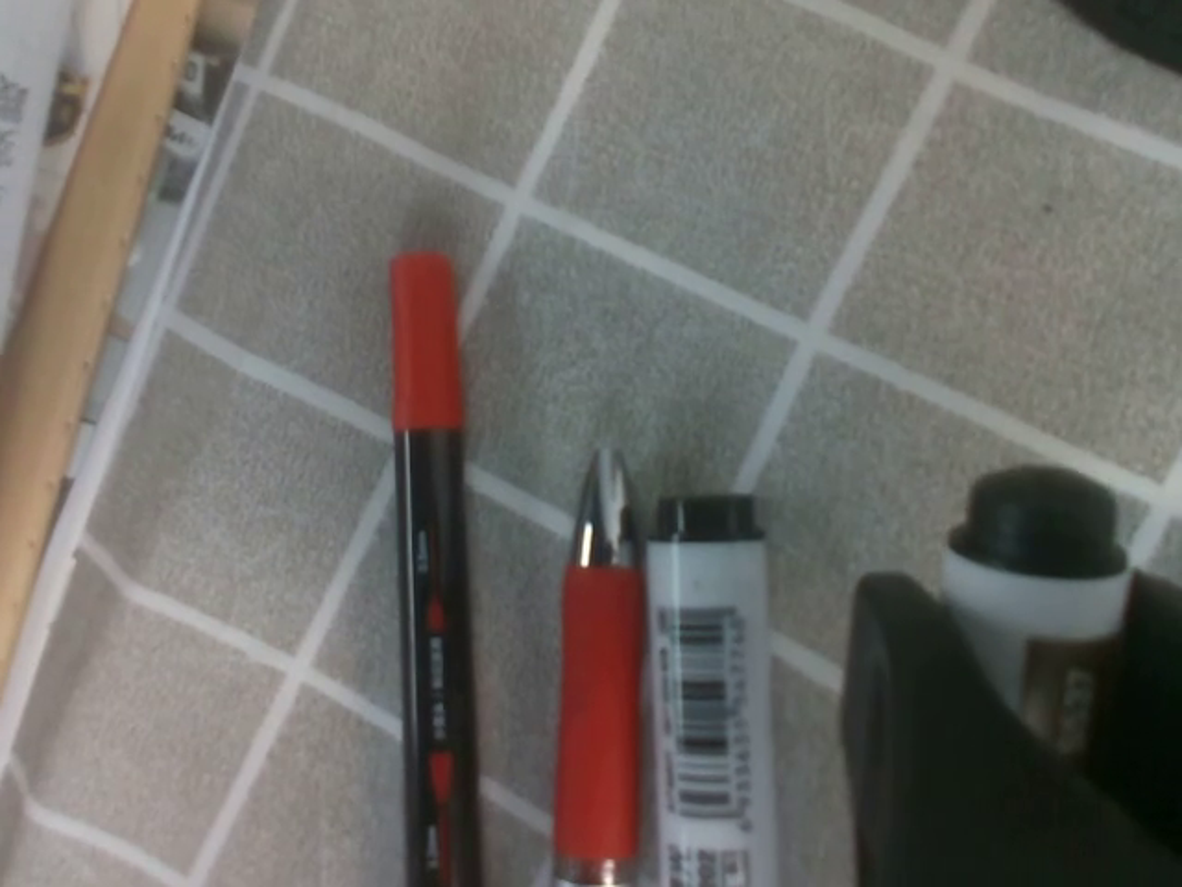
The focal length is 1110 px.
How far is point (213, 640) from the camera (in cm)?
17.9
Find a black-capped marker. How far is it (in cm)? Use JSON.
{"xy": [1033, 555], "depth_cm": 10.2}
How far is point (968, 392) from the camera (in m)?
0.149
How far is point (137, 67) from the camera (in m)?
0.171
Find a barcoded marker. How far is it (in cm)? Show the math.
Location: (710, 704)
Endpoints: (651, 693), (769, 690)
Size in pixels = sqrt((769 - 651)^2 + (693 - 690)^2) = 118 px
Physical size ≈ 1.5 cm
Distance = focal length * physical size / size in pixels = 1110 * 1.5 / 118 = 14.1 cm
